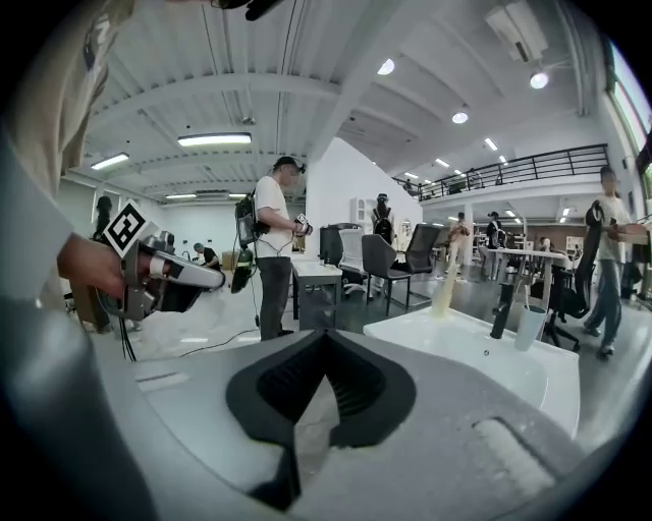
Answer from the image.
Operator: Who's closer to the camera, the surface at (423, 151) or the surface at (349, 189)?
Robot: The surface at (349, 189).
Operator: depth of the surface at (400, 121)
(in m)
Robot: 4.51 m.
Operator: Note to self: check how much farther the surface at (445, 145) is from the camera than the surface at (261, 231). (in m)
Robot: 3.07 m.
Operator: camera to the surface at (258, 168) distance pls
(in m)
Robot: 3.24 m.
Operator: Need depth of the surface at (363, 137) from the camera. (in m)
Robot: 5.83 m.
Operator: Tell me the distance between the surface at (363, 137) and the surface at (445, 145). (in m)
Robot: 3.47 m.
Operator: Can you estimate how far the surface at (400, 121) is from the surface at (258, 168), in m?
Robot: 5.65 m.
